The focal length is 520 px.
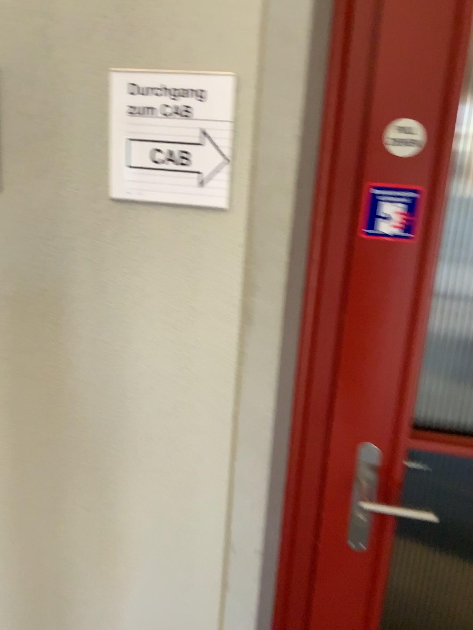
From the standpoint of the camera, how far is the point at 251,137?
0.84 metres

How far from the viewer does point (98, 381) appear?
1022mm

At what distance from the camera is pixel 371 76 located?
0.84 meters

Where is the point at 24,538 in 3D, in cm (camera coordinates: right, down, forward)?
(-47, 51, 115)

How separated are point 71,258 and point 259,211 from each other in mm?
370

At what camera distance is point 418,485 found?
3.08 ft

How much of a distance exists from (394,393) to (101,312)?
1.84 ft

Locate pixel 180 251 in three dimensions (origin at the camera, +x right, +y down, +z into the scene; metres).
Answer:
(-0.10, -0.10, 0.92)

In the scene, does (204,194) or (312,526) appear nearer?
(204,194)

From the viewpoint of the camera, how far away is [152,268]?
0.94 m

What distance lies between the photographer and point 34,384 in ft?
3.46

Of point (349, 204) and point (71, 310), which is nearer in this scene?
point (349, 204)

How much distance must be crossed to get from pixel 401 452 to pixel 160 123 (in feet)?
2.38

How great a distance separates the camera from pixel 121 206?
36.6 inches

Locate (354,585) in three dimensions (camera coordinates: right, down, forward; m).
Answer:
(0.24, 0.56, 1.05)

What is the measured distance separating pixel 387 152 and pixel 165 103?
38cm

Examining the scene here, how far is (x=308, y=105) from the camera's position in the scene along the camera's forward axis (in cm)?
79

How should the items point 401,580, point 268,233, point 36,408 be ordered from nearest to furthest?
1. point 268,233
2. point 401,580
3. point 36,408

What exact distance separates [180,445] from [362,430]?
0.35m

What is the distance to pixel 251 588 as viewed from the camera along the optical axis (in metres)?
1.01

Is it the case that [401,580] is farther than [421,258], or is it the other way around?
[401,580]

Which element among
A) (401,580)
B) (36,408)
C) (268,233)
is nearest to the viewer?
(268,233)

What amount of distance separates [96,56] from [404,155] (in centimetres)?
54
